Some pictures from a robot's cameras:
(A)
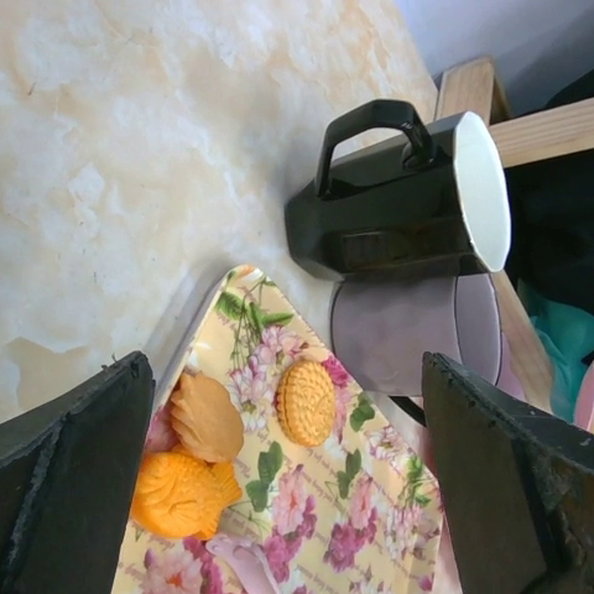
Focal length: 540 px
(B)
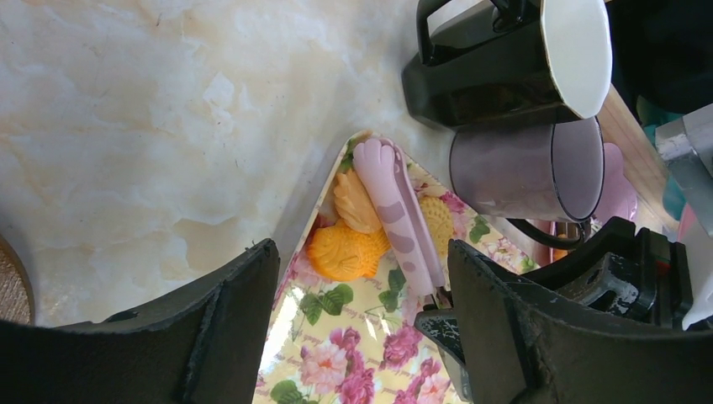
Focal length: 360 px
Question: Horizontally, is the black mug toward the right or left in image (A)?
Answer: Right

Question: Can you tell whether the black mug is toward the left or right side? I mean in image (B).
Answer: Right

